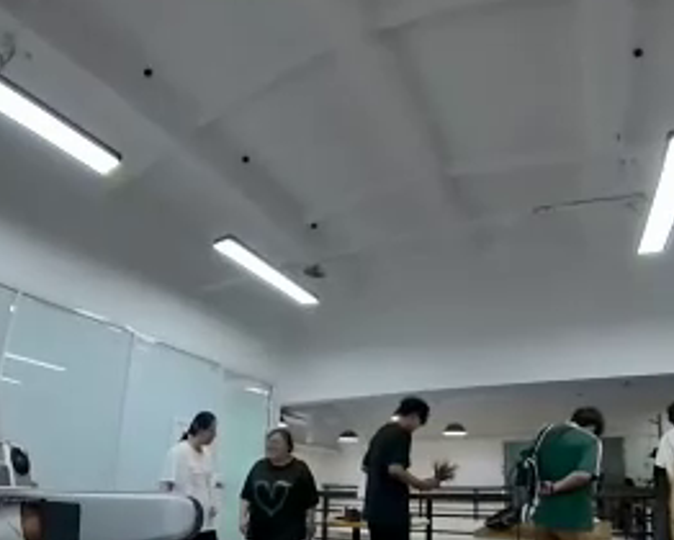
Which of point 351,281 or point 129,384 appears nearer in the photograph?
point 129,384

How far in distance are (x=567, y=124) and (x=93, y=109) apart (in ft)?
11.093

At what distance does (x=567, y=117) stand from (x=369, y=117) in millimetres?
1415

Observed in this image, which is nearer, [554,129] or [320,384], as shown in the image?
[554,129]

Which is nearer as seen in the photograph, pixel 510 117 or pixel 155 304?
pixel 510 117

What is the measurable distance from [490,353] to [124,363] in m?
3.467

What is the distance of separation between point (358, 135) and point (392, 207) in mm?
872

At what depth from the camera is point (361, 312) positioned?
15.732 ft

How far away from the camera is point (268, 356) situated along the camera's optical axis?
4.793 metres

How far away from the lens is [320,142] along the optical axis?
315.7 centimetres

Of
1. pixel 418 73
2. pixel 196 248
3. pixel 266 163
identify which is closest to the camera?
pixel 418 73

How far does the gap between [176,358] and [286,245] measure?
61.82 inches

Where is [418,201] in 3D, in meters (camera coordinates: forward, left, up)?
(3.629, -0.725, 0.639)

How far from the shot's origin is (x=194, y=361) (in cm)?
378.4

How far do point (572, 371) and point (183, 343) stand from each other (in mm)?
3829

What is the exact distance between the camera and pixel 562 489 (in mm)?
1625

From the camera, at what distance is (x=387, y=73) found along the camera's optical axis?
259.7cm

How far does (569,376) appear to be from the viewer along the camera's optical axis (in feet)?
10.529

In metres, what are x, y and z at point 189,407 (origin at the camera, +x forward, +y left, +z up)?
(3.524, 1.459, -1.249)

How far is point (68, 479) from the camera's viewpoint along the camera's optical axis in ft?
7.826

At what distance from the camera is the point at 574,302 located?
3510 millimetres

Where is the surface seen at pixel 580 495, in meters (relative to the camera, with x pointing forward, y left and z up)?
(1.607, -1.328, -1.158)

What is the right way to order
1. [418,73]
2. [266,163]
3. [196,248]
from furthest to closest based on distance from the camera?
[196,248]
[266,163]
[418,73]
